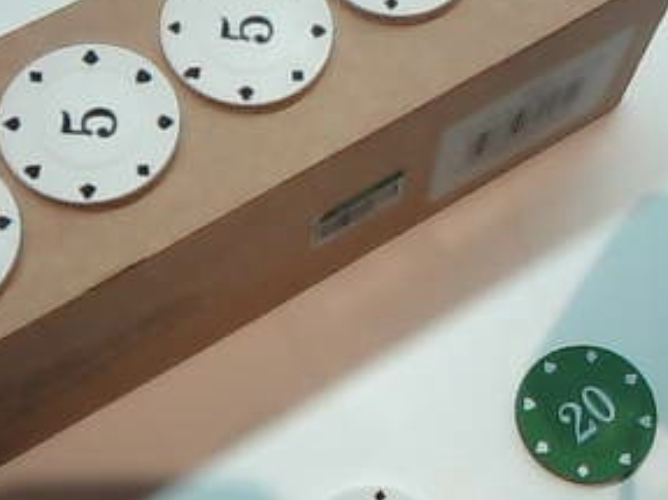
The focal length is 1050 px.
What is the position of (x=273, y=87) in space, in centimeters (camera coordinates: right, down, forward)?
(-1.3, -3.6, 23.9)

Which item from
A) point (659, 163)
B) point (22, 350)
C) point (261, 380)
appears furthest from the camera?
point (659, 163)

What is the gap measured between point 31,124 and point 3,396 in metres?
0.061

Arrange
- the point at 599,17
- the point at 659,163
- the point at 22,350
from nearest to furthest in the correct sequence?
1. the point at 22,350
2. the point at 599,17
3. the point at 659,163

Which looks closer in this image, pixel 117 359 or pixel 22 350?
pixel 22 350

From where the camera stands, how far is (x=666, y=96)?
323 millimetres

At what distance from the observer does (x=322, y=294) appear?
0.294 meters

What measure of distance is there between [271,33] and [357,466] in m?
0.112

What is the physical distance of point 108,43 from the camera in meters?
0.244

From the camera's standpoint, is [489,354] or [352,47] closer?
[352,47]

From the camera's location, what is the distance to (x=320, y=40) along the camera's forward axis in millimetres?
244

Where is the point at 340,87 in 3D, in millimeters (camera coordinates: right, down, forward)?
(2, -37, 243)

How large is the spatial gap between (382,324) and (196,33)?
0.311 ft

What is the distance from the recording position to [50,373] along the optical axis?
245 millimetres

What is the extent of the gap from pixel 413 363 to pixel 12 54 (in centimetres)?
12.7

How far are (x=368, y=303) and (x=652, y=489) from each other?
0.092m

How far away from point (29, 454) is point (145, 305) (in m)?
0.062

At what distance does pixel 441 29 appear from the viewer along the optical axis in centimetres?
24.9

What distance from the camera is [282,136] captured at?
0.237 m

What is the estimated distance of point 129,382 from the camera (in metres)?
0.276

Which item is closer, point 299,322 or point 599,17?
point 599,17

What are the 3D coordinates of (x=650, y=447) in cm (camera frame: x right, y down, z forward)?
(8.6, 5.4, 28.0)

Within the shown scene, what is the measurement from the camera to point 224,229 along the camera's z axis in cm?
23.6
